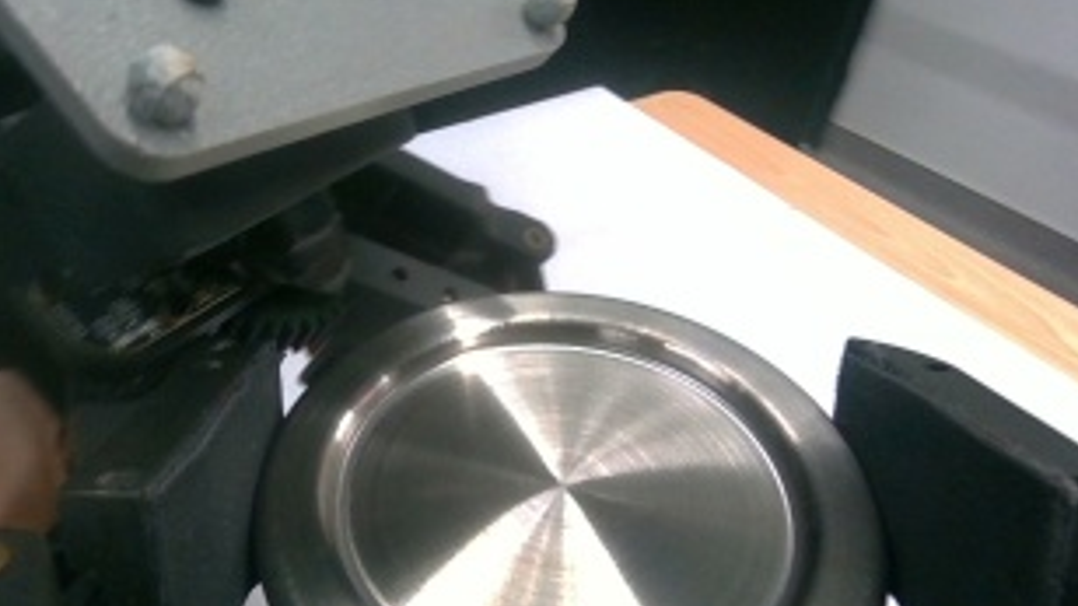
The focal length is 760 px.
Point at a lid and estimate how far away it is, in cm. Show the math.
Pixel: (568, 548)
Edge pixels: (260, 527), (873, 527)
Size in the image = 873 - 260 = 613 px
Actual size ≈ 6.4 cm
Depth = focal length * actual size / size in the image = 760 * 6.4 / 613 = 7.9 cm
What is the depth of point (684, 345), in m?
0.096
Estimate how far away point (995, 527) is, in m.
0.072
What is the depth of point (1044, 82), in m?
1.432
